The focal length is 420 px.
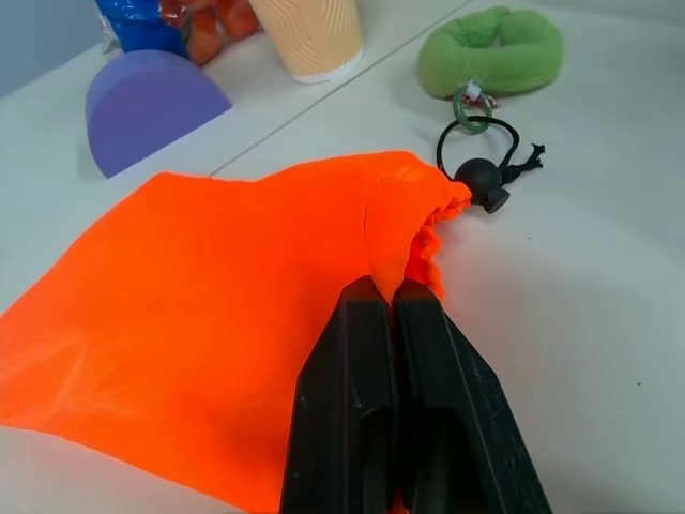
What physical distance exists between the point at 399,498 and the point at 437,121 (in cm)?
18.6

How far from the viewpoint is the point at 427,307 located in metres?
0.074

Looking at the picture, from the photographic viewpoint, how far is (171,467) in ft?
0.424

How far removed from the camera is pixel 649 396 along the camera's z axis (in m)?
0.111

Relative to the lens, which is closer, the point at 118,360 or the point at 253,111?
the point at 118,360

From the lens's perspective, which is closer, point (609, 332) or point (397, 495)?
point (397, 495)

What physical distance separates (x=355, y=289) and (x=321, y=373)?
20mm

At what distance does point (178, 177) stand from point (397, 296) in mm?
182

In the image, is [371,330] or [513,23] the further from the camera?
[513,23]

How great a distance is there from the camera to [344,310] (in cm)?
7.5

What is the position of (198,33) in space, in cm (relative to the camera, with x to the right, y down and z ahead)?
(-11.4, -17.8, 33.2)

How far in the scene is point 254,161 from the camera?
0.811ft

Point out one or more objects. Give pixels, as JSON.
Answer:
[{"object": "thin black cord", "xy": [517, 138]}]

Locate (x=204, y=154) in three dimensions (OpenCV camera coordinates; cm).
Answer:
(-8.8, -6.7, 27.0)

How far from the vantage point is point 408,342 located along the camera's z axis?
6.9 cm

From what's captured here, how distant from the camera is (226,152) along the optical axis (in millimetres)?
263

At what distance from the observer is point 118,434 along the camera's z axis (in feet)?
0.458

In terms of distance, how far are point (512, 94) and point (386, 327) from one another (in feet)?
0.594
